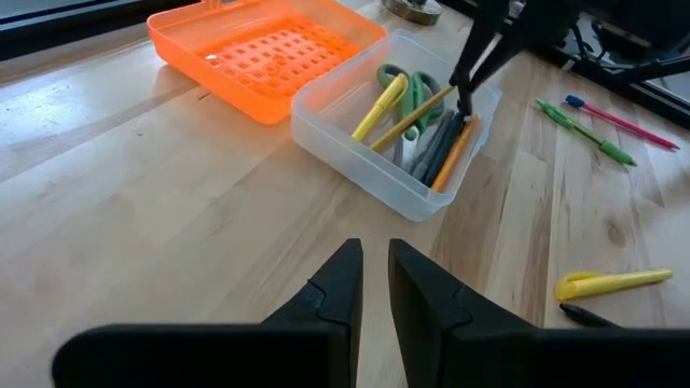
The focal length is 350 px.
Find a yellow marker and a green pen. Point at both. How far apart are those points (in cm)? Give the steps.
Yellow marker: pixel (580, 283), depth ~ 25.1 cm
Green pen: pixel (556, 114), depth ~ 45.3 cm
Offset across the image ~ 20.0 cm
Depth offset = 45.3 - 25.1 = 20.2 cm
Straight-line distance = sqrt(offset across the image**2 + depth offset**2) = sqrt(20.0**2 + 20.2**2) = 28.4 cm
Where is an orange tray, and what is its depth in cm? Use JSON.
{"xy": [252, 46], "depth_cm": 33.7}
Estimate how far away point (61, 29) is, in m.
0.267
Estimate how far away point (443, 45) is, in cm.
50.8
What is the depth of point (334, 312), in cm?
6.3
